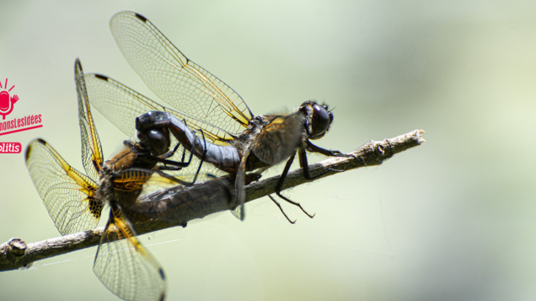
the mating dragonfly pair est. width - 56 mm.
